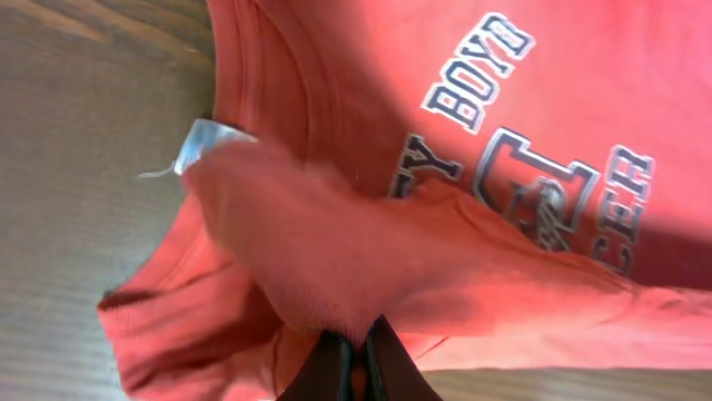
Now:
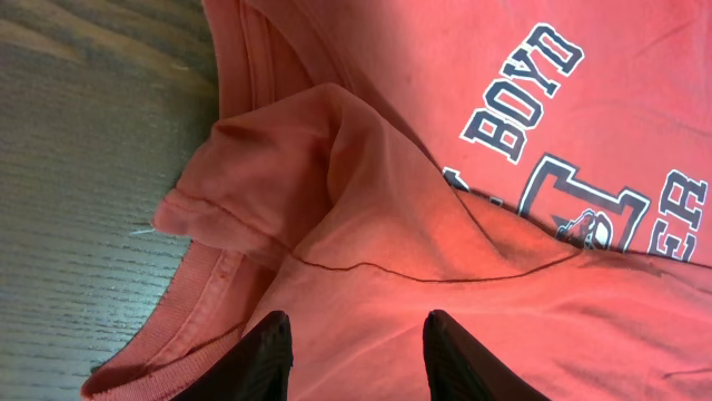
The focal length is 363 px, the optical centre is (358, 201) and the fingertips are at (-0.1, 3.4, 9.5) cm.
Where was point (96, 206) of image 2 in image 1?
[120, 162]
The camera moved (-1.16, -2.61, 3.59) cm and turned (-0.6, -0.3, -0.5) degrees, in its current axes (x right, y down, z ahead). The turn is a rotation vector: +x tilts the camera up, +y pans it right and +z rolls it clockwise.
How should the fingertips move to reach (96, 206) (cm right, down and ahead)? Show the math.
Match in image 1: (120, 162)
Lens distortion: small
Corrected for the turn = (120, 162) rotated by (0.6, 0.3, 0.5) degrees = (123, 156)
Parallax in y = 156 - 206 = -50 px
Pixels from centre = 156 - 201 = -45 px
Depth = (focal length × move down - pixels from centre × move ahead) / parallax = (363 × (-2.61) - (-45) × 3.59) / (-50) = (-947.43 - (-161.55)) / (-50) = -785.88 / (-50) = 15.7 cm
Right of the camera ≈ -11.5 cm
Down from the camera ≈ 0.2 cm
From the fingertips = (right, down, depth) - fingertips = (-11.5, 0.2, 15.7) - (-0.1, 3.4, 9.5) = (-11.4, -3.2, 6.2) cm
If I closed now, would that point be between the fingertips? no
